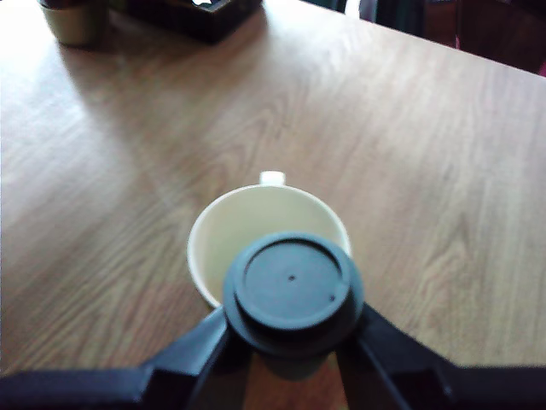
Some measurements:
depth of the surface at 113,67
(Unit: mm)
From where the picture was taken, the surface at 113,67 is about 407 mm away.
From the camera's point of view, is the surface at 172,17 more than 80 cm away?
No
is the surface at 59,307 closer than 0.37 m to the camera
Yes
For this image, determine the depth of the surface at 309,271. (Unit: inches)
Looking through the camera, the surface at 309,271 is about 3.5 in away.
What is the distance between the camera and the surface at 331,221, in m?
The surface at 331,221 is at a depth of 0.215 m.
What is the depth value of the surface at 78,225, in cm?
Looking through the camera, the surface at 78,225 is about 29.3 cm away.
